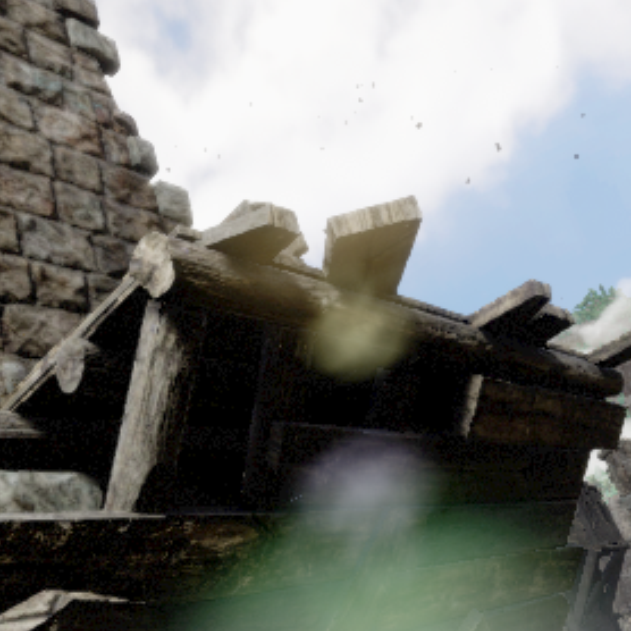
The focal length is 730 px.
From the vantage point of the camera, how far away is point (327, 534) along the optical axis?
14.3 ft

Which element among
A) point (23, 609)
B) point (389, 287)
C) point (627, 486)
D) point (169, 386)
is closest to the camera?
point (23, 609)

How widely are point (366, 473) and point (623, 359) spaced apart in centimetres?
341

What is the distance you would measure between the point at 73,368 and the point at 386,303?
184 centimetres

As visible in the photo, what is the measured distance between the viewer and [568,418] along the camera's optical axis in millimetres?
6174

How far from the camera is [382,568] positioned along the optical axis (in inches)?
186

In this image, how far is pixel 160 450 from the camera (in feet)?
11.6

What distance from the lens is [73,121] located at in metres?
6.60

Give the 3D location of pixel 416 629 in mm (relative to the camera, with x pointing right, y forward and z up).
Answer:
(778, 5250, -2419)

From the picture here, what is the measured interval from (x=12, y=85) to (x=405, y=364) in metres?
3.91

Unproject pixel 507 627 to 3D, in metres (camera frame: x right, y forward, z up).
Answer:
(1.72, 6.09, -2.81)

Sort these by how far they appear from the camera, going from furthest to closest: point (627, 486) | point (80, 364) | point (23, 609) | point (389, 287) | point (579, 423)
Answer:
point (627, 486) → point (579, 423) → point (389, 287) → point (80, 364) → point (23, 609)

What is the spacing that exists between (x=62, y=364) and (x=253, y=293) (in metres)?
1.21

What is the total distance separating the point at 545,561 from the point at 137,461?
4.59m

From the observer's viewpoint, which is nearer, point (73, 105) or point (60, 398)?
point (60, 398)

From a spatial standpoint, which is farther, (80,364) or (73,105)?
(73,105)

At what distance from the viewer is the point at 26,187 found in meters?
5.82

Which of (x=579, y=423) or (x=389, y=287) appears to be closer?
(x=389, y=287)

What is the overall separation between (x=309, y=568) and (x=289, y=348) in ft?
4.53

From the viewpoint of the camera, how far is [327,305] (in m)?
4.03

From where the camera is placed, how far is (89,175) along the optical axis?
6.37 meters

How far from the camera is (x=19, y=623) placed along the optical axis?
2827 mm

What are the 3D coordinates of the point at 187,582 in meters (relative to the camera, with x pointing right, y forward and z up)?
(-0.65, 3.65, -1.39)
